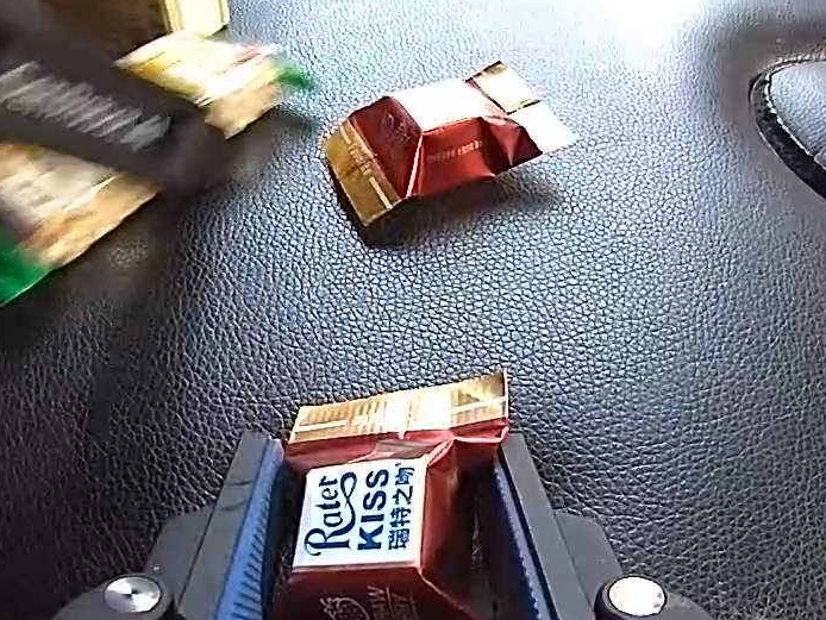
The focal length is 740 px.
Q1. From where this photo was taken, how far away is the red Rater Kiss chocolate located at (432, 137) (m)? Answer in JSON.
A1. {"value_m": 0.18}

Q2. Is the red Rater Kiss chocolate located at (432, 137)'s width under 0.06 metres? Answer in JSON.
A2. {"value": true}

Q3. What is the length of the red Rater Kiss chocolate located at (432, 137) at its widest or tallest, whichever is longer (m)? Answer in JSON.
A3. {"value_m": 0.06}

